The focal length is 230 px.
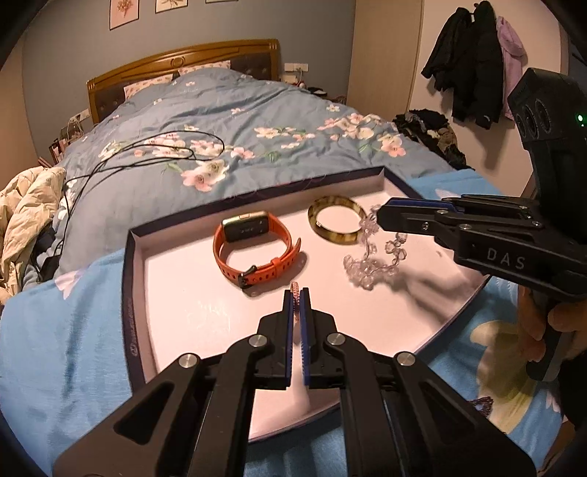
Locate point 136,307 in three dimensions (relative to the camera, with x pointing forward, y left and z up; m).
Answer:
(0.136, 0.122, -0.054)

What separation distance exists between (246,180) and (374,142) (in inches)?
17.87

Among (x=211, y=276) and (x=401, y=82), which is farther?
(x=401, y=82)

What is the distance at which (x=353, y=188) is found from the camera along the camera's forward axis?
0.257m

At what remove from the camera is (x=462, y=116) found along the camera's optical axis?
1.066m

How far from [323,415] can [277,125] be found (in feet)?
2.854

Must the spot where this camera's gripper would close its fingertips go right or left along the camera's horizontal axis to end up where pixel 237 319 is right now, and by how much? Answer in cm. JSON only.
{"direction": "left", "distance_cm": 4.2}

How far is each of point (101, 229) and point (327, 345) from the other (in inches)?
15.85

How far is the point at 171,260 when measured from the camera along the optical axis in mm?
184

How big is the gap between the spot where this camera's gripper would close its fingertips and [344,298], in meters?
0.058

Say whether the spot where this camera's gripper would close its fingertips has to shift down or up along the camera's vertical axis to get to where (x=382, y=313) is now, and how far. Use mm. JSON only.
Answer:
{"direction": "down", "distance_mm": 25}

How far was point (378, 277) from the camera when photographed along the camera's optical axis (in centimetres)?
18.5

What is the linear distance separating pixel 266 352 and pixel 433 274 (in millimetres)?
186

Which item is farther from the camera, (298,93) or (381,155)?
(298,93)

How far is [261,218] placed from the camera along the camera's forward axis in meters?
0.196

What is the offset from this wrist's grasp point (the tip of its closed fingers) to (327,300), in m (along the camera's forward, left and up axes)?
(0.039, -0.025, -0.014)

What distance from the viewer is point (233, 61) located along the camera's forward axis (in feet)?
4.804

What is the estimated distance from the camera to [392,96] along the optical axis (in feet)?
5.401

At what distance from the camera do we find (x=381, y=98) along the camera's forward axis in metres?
1.775

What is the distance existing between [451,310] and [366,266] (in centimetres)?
9.4

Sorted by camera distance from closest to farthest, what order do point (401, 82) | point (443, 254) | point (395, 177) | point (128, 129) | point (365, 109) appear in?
point (443, 254) < point (395, 177) < point (128, 129) < point (401, 82) < point (365, 109)

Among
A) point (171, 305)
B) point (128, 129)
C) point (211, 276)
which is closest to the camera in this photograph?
point (171, 305)

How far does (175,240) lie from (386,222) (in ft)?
0.599

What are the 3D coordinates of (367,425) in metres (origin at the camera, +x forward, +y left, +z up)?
(0.041, -0.019, -0.048)

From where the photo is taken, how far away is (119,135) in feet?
1.817

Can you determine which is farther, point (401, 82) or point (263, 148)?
point (401, 82)

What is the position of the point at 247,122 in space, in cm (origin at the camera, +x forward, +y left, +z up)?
(79.3, 18.8, 45.4)
